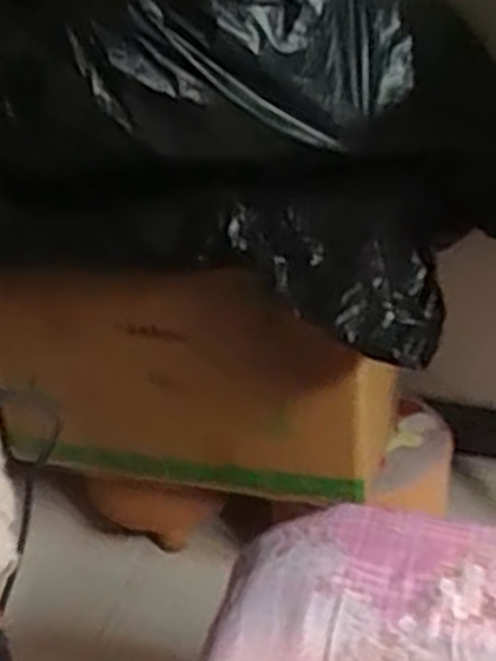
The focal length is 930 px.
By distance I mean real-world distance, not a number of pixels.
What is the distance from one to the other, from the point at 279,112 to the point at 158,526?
78.5 cm

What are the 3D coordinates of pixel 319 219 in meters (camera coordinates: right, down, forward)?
(0.079, -0.122, 1.045)

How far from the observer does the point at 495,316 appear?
4.849 ft

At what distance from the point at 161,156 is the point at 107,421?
0.433 metres

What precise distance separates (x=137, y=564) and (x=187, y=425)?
45.8 centimetres

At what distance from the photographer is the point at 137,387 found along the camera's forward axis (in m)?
1.270

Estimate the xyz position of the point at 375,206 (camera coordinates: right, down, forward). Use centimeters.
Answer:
(14.4, -13.9, 107.0)

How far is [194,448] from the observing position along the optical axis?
4.223 ft

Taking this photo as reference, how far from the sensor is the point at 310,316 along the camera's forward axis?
1.017 m

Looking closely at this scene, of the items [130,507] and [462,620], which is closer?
[462,620]

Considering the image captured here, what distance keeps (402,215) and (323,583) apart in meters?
0.441

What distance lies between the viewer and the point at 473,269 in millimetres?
1470

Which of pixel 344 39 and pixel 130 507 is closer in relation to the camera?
pixel 344 39

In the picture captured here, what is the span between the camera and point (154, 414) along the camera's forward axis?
50.44 inches

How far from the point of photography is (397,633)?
836mm

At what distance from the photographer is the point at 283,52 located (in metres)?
1.018

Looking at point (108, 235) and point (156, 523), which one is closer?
point (108, 235)

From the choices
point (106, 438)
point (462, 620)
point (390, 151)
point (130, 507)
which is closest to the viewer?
point (462, 620)

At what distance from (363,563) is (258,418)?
1.201 ft

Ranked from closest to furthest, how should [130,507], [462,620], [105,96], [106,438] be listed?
[462,620]
[105,96]
[106,438]
[130,507]

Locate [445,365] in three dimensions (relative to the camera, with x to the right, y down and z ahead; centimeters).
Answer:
(34.1, 6.3, 161.7)

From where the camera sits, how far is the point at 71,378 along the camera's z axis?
1284 millimetres

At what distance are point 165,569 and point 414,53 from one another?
37.73 inches
